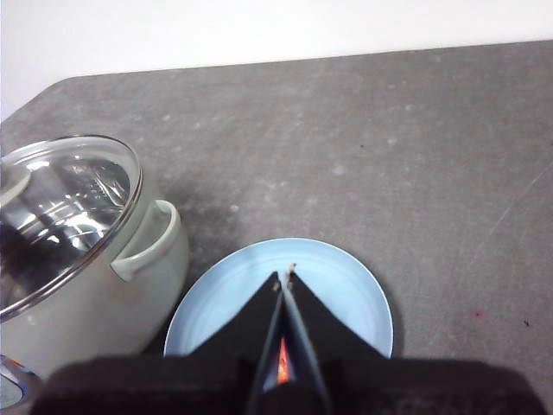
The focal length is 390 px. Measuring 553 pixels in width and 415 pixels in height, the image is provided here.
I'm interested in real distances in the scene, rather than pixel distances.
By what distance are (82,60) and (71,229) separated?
645 millimetres

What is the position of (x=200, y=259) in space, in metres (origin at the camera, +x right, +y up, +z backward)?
(-0.096, -0.061, -0.447)

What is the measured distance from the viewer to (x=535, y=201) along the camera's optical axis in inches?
16.09

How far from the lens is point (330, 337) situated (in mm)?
86

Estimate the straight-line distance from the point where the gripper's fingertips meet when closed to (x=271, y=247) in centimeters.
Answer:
27.9

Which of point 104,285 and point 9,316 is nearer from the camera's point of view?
point 9,316

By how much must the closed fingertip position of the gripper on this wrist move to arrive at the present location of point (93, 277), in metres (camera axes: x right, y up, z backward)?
(-0.141, -0.028, -0.158)

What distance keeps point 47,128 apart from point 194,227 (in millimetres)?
499

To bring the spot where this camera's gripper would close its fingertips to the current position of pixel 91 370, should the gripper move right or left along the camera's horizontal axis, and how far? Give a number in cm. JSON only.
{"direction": "left", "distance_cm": 2.7}

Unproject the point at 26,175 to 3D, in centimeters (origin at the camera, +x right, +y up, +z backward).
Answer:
(-21.8, 2.7, -33.3)

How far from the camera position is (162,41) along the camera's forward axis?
0.835 metres

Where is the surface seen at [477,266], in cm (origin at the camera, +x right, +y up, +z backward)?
(18.3, -5.7, -36.9)

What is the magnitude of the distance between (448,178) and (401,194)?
0.191ft

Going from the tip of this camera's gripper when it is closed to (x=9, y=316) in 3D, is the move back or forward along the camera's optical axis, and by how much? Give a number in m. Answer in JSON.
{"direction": "forward", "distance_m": 0.128}

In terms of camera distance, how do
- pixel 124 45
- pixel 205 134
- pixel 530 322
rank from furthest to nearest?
pixel 124 45
pixel 205 134
pixel 530 322

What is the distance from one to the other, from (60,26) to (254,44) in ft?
1.488

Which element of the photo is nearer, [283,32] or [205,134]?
[205,134]

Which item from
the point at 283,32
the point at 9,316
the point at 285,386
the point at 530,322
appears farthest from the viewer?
the point at 283,32

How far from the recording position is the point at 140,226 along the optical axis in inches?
12.80

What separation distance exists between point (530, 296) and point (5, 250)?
515 millimetres

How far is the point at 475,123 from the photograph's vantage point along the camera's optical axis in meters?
0.518

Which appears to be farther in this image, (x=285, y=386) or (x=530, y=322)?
(x=530, y=322)

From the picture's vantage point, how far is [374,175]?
487 mm

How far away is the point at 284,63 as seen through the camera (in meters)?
0.775

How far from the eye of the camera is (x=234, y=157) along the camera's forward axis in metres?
0.577

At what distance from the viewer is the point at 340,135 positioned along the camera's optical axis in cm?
56.3

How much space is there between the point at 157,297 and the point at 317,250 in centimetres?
15.9
